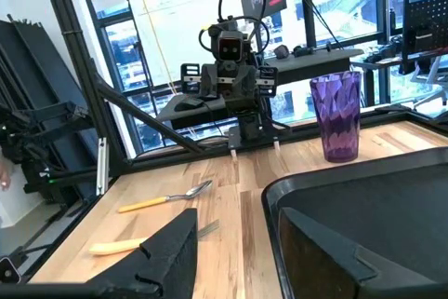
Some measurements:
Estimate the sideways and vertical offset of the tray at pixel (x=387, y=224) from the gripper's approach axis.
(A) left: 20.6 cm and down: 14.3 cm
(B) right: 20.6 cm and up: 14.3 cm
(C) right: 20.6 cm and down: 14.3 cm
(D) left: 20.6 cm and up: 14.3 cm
C
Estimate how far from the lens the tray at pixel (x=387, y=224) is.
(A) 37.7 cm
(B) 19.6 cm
A
